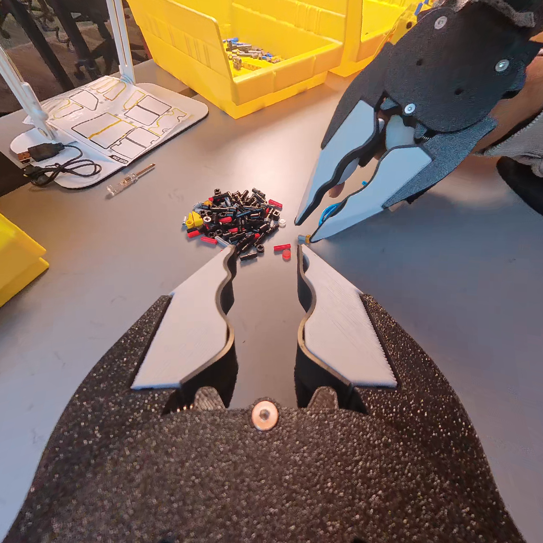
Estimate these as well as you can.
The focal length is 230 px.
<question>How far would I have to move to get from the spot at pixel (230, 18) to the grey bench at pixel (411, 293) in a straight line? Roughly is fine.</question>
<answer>Around 62 cm.</answer>
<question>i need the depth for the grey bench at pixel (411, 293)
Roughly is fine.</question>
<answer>19 cm, roughly.</answer>
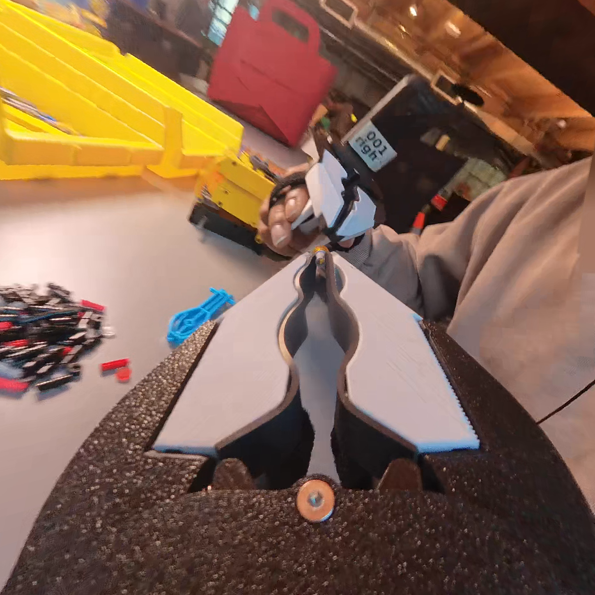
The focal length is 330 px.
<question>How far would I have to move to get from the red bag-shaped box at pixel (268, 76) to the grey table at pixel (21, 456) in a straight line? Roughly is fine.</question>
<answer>Around 108 cm.</answer>
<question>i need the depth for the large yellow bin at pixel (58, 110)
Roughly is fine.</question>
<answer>48 cm, roughly.</answer>
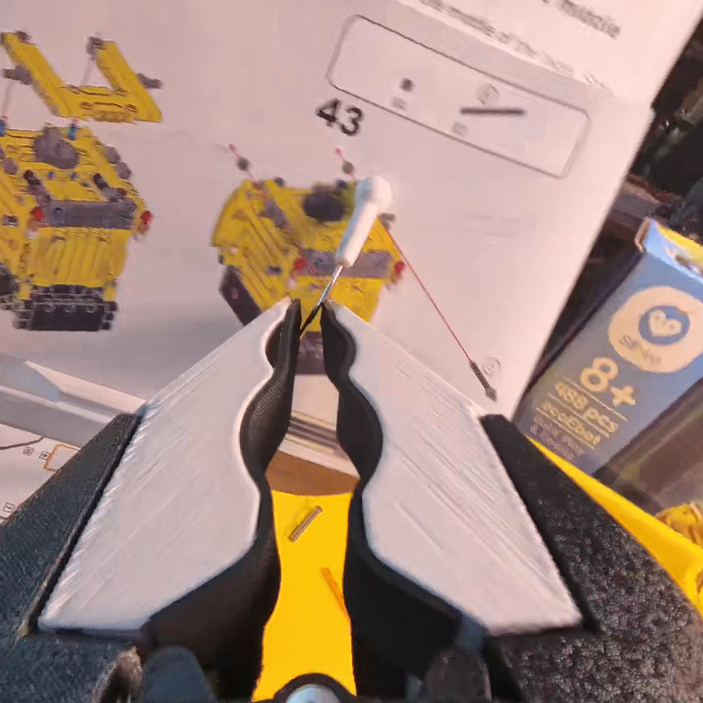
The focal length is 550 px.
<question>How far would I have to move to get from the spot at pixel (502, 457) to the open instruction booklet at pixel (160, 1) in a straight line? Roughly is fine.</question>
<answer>Around 13 cm.</answer>
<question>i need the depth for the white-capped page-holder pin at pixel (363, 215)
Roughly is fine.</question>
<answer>14 cm, roughly.</answer>
